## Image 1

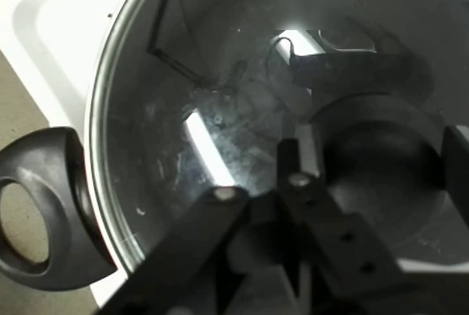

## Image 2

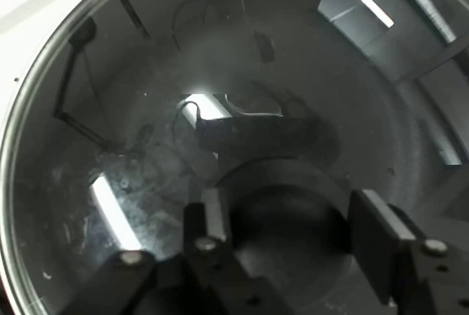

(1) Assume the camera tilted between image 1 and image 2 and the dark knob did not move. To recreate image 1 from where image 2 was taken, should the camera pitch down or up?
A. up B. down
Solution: B.
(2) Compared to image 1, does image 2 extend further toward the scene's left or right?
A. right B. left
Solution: A.
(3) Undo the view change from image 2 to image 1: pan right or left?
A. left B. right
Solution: B.
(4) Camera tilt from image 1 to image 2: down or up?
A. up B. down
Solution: A.
